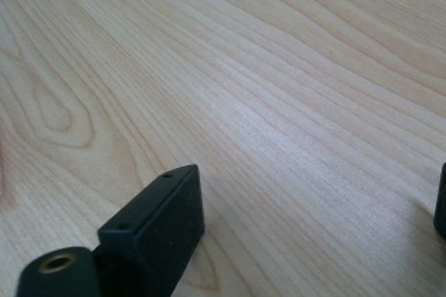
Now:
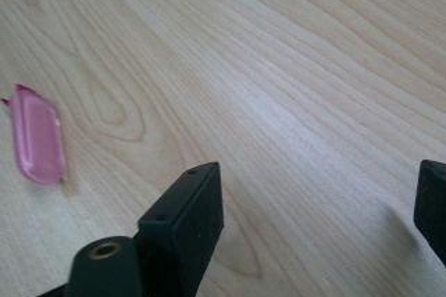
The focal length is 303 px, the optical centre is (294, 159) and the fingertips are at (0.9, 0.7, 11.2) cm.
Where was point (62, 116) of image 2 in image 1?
[2, 125]
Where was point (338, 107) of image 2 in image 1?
[303, 102]
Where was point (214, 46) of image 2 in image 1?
[172, 45]
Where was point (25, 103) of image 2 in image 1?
out of view
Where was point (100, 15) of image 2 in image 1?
[49, 17]
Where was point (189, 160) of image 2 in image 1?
[142, 165]
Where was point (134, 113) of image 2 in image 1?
[82, 117]
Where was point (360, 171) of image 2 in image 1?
[326, 168]
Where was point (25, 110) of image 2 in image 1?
out of view
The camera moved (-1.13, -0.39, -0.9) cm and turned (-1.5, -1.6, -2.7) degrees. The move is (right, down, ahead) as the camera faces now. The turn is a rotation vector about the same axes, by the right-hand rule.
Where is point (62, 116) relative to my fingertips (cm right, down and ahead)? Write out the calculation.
In image 1: (2, 125)
Lens distortion: small
With the camera's turn undone = (2, 125) rotated by (1.5, 1.6, 2.7) degrees = (19, 105)
Shift in x = 19 - 62 = -43 px
Pixels from centre = 19 - 294 = -275 px
Depth = (focal length * move right - pixels from centre * move ahead) / shift = (303 * (-1.13) - (-275) * (-0.9)) / (-43) = (-342.39 - 247.5) / (-43) = -589.89 / (-43) = 13.7 cm
Right of the camera = (x - centre x) * depth / focal length = (62 - 294) * 13.7 / 303 = -10.5 cm
Down from the camera = (y - centre y) * depth / focal length = (116 - 159) * 13.7 / 303 = -1.9 cm
From the fingertips = (right, down, depth) - fingertips = (-10.5, -1.9, 13.7) - (0.9, 0.7, 11.2) = (-11.4, -2.6, 2.5) cm
Would the fingertips close on that exact spot? no
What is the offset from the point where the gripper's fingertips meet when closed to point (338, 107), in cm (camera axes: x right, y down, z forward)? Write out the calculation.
In image 1: (303, 102)
Lens distortion: small
With the camera's turn undone = (303, 102) rotated by (1.5, 1.6, 2.7) degrees = (314, 94)
Shift in x = 314 - 338 = -24 px
Pixels from centre = 314 - 294 = 20 px
Depth = (focal length * move right - pixels from centre * move ahead) / shift = (303 * (-1.13) - 20 * (-0.9)) / (-24) = (-342.39 - (-18)) / (-24) = -324.39 / (-24) = 13.5 cm
Right of the camera = (x - centre x) * depth / focal length = (338 - 294) * 13.5 / 303 = 2.0 cm
Down from the camera = (y - centre y) * depth / focal length = (107 - 159) * 13.5 / 303 = -2.3 cm
From the fingertips = (right, down, depth) - fingertips = (2.0, -2.3, 13.5) - (0.9, 0.7, 11.2) = (1.1, -3.0, 2.3) cm
Would the fingertips close on that exact spot? no
